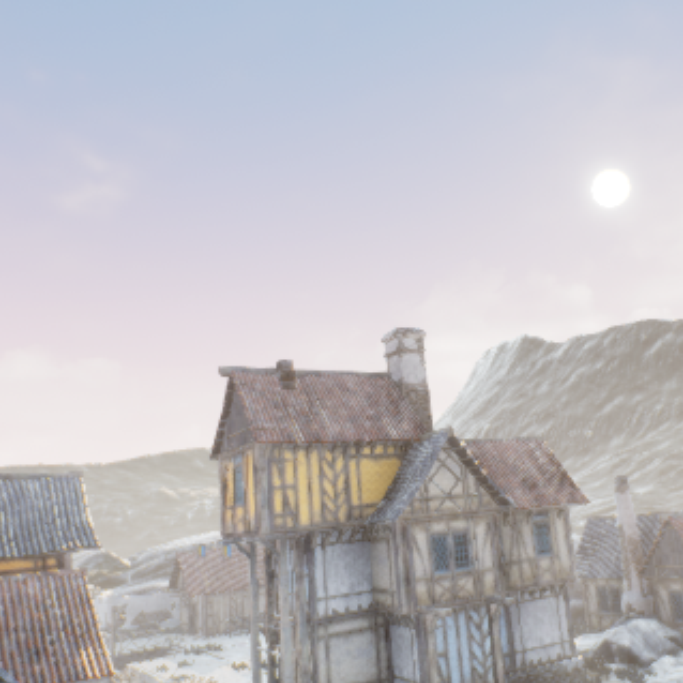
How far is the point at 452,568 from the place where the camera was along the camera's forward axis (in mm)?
23371

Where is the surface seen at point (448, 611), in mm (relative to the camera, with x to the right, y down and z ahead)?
(3498, 8670, 21256)

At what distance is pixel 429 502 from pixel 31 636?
503 inches

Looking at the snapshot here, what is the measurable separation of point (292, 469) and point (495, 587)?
27.6 ft

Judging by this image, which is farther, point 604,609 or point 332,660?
point 604,609

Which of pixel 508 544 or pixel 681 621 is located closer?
pixel 508 544

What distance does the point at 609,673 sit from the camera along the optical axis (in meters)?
27.1

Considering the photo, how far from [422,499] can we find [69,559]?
13447 millimetres

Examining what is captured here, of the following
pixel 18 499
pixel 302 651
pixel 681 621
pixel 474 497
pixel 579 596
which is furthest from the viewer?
pixel 579 596

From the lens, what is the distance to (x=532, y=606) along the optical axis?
26.2 m

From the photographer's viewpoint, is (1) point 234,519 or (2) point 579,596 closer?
(1) point 234,519

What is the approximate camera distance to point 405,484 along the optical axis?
24.3 metres

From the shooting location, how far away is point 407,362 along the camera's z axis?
2861cm

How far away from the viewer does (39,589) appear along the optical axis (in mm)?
22343

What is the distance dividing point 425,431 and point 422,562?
20.8 feet

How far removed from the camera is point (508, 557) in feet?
84.4

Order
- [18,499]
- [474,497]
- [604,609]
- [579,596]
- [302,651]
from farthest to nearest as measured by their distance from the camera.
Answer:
[579,596], [604,609], [18,499], [474,497], [302,651]

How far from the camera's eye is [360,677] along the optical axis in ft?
77.0

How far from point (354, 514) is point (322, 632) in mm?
4031

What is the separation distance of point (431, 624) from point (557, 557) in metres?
7.43

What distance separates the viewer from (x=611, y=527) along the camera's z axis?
37.0 meters

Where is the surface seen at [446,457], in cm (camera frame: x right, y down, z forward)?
(394, 433, 2450)

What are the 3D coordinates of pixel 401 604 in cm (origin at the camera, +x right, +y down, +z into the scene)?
(212, 893, 2261)
